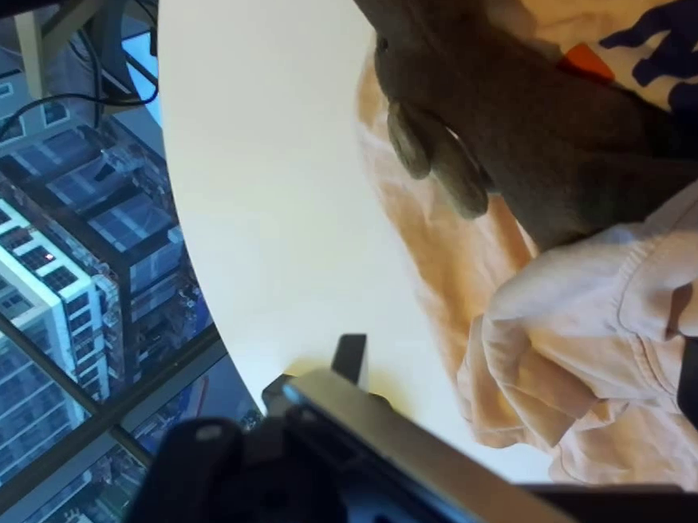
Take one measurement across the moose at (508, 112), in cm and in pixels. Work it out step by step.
Actual span ~ 6.7 cm
Endpoints: (450, 199), (546, 57)
Span in the image = sqrt((546 - 450)**2 + (199 - 57)**2) = 171 px
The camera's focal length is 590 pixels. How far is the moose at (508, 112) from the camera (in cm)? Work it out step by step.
Distance = focal length * actual span / span in the image = 590 * 6.7 / 171 = 23.1 cm
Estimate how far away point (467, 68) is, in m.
0.24
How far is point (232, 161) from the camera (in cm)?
39.9
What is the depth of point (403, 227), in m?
0.32
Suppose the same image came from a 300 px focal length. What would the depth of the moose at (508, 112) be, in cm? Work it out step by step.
Distance = focal length * actual span / span in the image = 300 * 6.7 / 171 = 11.8 cm
